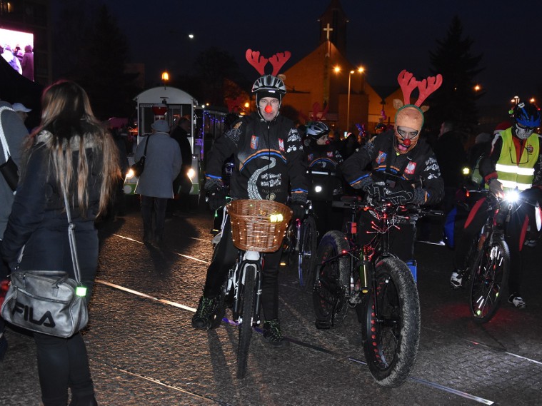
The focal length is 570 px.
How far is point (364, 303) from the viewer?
4.62 meters

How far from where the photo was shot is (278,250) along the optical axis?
488 cm

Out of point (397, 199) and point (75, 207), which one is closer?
point (75, 207)

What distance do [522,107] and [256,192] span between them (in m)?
3.34

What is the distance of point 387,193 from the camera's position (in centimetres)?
468

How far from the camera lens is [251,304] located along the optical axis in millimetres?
4359

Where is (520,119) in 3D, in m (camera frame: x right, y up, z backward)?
(2.72, 0.91, -6.28)

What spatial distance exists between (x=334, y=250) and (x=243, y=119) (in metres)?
1.50

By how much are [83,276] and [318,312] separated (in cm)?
275

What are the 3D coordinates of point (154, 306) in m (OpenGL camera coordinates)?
(-1.24, -1.11, -6.13)

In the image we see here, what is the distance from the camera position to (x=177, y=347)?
4994 millimetres

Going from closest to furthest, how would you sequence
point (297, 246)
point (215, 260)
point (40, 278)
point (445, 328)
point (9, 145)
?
point (40, 278) → point (9, 145) → point (215, 260) → point (445, 328) → point (297, 246)

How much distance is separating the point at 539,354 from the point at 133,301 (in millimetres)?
4101

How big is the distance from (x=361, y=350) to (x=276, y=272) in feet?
3.45

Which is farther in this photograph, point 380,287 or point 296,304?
point 296,304

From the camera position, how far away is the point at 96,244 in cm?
365

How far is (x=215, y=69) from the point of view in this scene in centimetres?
6573

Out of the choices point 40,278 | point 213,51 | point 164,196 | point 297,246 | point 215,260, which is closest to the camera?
point 40,278

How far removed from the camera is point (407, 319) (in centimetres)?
405

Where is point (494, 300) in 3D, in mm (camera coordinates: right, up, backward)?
(2325, -1010, -5980)

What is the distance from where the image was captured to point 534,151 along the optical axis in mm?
6419

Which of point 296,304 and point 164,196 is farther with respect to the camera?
point 164,196

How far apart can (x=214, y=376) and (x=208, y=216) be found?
8727 mm
